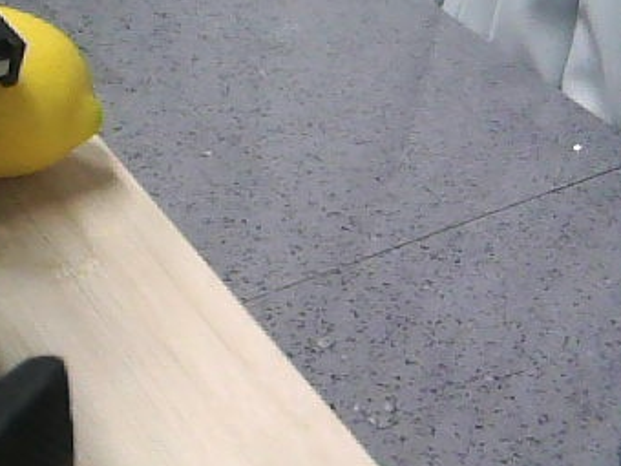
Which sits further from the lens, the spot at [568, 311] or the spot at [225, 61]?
The more distant is the spot at [225, 61].

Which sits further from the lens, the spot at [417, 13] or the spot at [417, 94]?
The more distant is the spot at [417, 13].

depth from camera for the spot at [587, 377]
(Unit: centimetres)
Maybe 37.7 centimeters.

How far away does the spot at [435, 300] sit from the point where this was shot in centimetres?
It's roughly 39.3 centimeters from the lens.

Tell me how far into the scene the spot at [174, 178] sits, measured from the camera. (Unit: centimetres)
Depth: 41.8 centimeters.

